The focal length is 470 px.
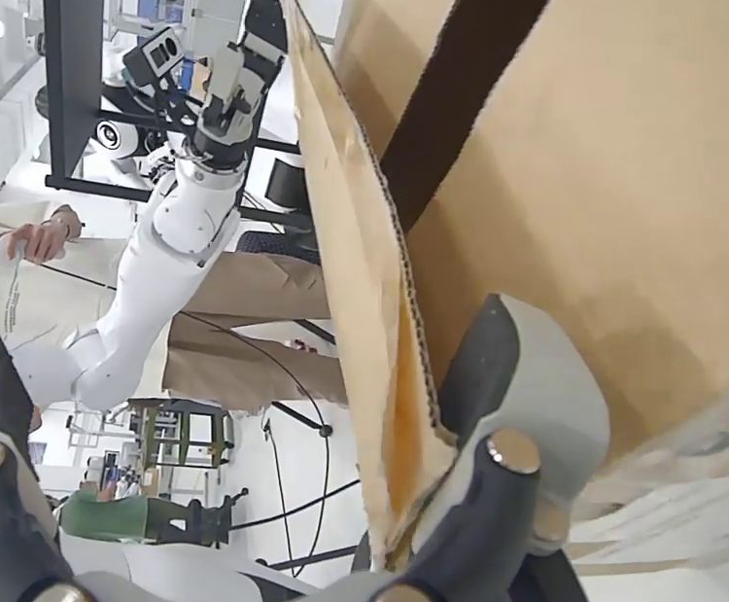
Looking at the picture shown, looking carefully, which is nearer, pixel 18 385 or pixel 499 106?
pixel 18 385

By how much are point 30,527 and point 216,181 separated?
1.523 feet

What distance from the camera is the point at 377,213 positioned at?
0.148m

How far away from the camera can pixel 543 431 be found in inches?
3.38

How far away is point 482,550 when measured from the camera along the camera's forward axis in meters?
0.070

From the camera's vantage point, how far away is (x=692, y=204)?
0.102 m

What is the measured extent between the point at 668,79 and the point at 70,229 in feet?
3.388

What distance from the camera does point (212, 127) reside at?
1.415 feet

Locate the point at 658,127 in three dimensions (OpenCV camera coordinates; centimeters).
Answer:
(6.1, -3.6, 10.9)

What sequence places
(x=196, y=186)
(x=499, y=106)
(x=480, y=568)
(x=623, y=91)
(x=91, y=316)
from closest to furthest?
1. (x=480, y=568)
2. (x=623, y=91)
3. (x=499, y=106)
4. (x=196, y=186)
5. (x=91, y=316)

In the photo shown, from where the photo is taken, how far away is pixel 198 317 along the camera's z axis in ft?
3.080

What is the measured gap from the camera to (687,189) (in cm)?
10.3

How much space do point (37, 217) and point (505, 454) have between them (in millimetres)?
1094

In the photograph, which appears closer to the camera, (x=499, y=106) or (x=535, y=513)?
(x=535, y=513)

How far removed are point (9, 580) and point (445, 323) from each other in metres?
0.134

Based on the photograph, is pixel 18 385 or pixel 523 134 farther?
pixel 523 134

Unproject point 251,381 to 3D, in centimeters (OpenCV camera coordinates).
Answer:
(-24.7, 18.7, 100.9)

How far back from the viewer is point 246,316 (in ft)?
3.244

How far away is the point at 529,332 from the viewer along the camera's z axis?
0.311 ft

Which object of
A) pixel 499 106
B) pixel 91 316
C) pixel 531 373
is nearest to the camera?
pixel 531 373

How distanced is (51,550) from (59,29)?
2.517 feet

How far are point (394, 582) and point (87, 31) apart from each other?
93.5 centimetres

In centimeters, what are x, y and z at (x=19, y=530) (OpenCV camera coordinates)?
(-4.9, 3.4, 6.0)
